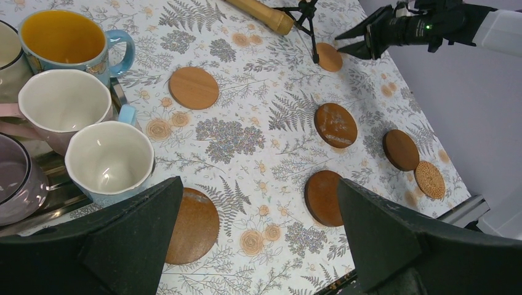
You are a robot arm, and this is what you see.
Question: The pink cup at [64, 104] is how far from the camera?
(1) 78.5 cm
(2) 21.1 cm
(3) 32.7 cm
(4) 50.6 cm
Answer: 3

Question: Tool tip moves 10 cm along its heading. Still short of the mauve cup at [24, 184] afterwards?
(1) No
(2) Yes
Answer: 1

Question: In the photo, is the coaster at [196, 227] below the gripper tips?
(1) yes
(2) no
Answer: 1

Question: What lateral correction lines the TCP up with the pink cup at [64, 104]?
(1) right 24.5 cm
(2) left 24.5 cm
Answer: 2

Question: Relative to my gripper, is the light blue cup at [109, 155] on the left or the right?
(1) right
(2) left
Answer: 2

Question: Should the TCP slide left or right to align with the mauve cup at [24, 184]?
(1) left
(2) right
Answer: 1

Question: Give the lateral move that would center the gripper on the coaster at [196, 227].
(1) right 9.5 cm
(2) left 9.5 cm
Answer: 2

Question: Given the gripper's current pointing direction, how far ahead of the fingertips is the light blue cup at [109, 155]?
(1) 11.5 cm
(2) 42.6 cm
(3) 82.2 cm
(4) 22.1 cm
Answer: 1

